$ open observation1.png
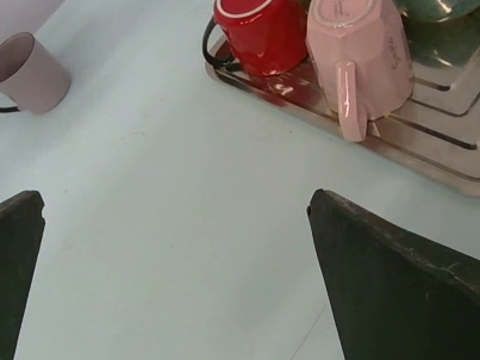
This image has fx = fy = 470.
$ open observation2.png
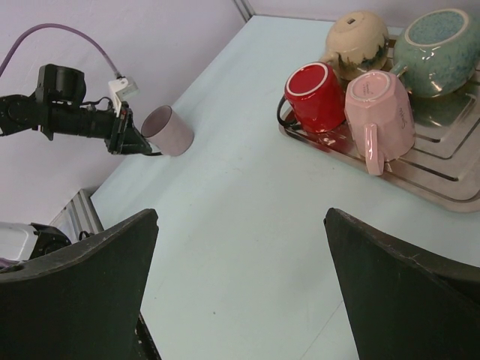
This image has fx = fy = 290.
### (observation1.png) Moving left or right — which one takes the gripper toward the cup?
Right.

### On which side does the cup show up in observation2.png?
Right.

